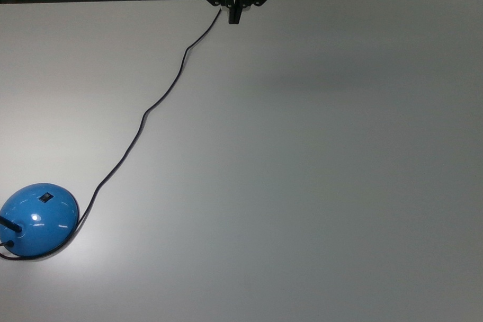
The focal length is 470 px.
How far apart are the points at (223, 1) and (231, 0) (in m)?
0.01
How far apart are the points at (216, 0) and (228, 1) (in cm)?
1.7
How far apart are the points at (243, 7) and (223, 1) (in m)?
0.03
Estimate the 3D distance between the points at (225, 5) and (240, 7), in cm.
2.0
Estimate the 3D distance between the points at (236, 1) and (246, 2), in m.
0.03
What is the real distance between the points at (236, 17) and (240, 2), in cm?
3.5
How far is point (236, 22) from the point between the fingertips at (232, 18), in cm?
1.3
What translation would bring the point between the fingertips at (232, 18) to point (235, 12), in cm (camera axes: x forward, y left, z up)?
-1.6, -0.6, 0.4
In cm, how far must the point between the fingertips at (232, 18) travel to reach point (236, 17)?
2.0
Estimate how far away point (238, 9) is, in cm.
66.1
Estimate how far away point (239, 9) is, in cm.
66.3
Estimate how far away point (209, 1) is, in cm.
63.7
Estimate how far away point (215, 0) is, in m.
0.64
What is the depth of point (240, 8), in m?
0.66
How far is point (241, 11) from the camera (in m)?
0.67
